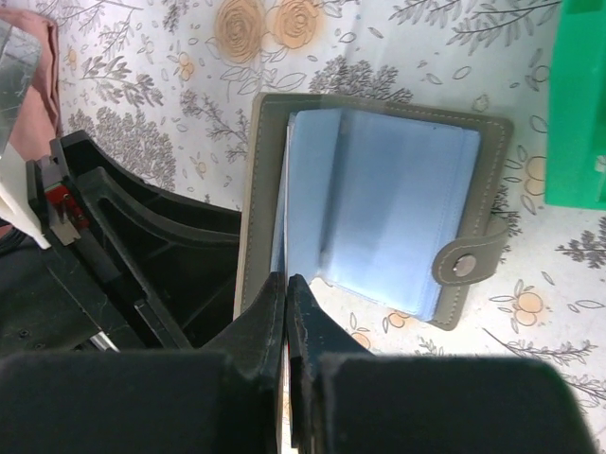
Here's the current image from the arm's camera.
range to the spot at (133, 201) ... 16 cm
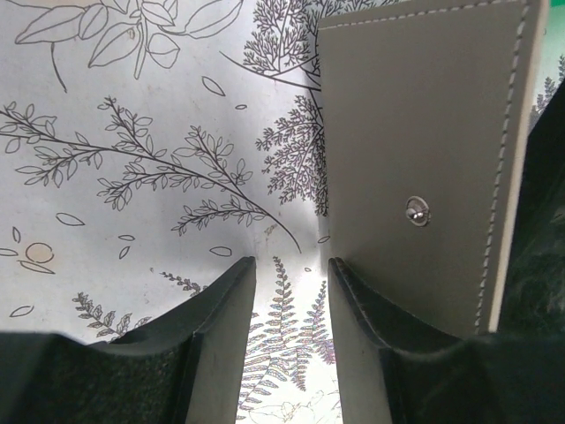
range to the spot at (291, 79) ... 13 cm
